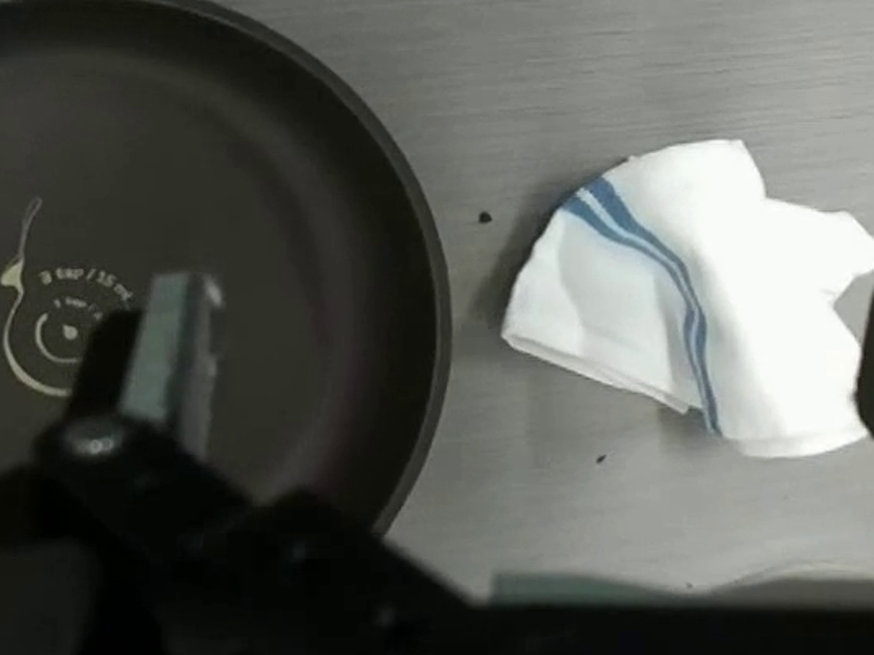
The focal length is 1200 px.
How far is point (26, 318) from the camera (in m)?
0.528
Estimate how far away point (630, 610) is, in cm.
9.7
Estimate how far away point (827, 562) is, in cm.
66.1
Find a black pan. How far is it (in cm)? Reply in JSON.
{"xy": [69, 137], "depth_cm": 51.5}
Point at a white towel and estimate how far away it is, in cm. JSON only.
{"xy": [685, 276], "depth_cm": 55.8}
